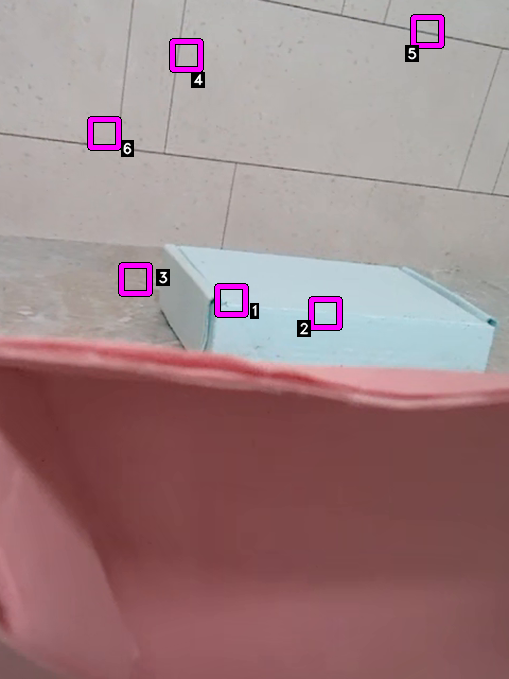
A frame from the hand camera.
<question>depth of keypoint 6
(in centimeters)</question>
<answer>58.9</answer>
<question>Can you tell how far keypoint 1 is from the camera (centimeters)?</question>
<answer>37.0</answer>
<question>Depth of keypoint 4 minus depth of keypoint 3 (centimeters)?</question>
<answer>8.5</answer>
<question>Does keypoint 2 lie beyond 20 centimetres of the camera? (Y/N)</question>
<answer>Y</answer>
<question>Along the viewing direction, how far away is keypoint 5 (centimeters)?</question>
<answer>65.3</answer>
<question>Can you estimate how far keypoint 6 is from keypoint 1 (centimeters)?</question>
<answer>28.1</answer>
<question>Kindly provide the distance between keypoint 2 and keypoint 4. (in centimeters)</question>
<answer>30.8</answer>
